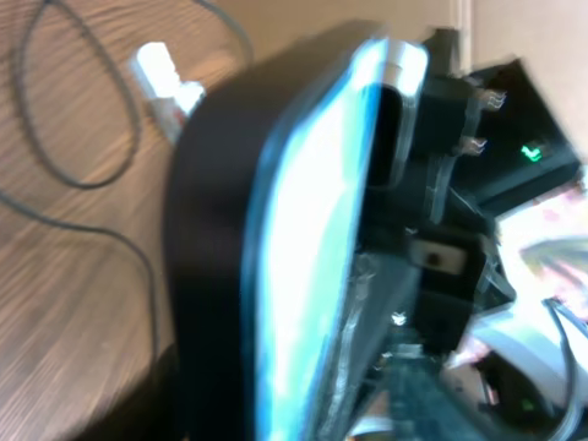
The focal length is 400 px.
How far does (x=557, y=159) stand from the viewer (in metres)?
0.190

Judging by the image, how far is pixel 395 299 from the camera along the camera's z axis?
0.130m

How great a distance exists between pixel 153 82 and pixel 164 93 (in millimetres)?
19

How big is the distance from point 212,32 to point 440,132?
27.77 inches

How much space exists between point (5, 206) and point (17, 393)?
0.468 ft

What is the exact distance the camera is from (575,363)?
0.323 metres

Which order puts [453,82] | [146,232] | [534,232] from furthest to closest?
[534,232] > [146,232] > [453,82]

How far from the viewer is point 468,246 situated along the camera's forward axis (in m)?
0.152

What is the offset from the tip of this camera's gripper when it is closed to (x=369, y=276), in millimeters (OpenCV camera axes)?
(30, -15, 39)

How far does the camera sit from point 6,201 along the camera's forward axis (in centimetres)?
30.0

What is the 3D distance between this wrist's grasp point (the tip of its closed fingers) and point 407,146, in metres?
0.073

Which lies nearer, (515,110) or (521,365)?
(515,110)

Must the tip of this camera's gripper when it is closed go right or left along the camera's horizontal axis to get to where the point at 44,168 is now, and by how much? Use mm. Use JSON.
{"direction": "left", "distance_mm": 213}

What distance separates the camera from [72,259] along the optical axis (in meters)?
0.354

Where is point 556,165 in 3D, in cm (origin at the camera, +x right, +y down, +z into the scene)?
(12.6, -2.6, 19.4)

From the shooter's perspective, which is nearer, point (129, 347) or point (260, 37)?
point (129, 347)

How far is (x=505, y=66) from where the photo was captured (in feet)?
0.618

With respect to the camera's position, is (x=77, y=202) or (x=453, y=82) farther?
(x=77, y=202)

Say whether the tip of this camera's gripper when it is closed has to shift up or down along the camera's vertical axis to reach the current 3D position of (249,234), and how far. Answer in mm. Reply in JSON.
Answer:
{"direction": "up", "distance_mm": 32}

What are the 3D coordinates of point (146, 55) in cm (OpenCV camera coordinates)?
(-17.7, -19.7, 46.9)

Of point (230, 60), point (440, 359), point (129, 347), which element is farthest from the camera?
point (230, 60)

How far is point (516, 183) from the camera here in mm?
200

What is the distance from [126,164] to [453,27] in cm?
64.0

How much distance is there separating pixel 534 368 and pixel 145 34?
22.16 inches

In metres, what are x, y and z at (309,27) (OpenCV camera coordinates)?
(0.029, -0.373, 0.770)

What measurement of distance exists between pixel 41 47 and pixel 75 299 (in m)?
0.231

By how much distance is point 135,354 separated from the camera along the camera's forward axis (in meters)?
0.419
